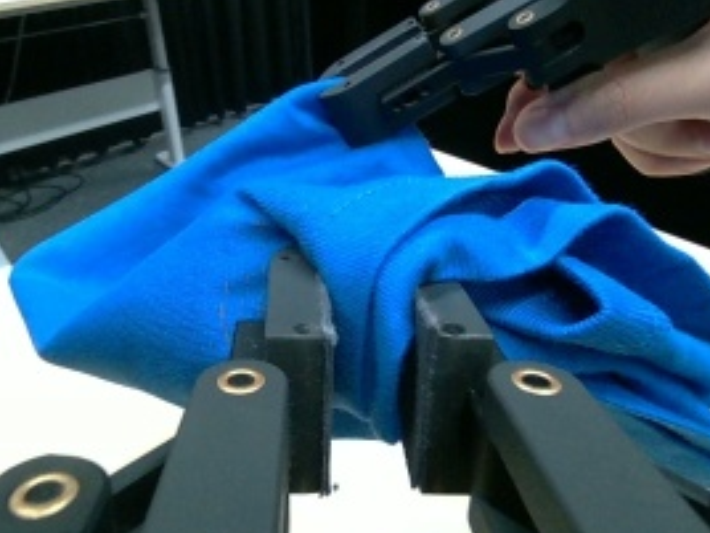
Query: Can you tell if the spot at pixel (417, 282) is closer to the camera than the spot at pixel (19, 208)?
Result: yes
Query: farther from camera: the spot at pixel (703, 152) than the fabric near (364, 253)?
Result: yes
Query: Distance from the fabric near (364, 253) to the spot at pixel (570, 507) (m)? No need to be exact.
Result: 0.05 m
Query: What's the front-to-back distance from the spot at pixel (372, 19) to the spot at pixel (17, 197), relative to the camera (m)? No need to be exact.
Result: 0.45 m
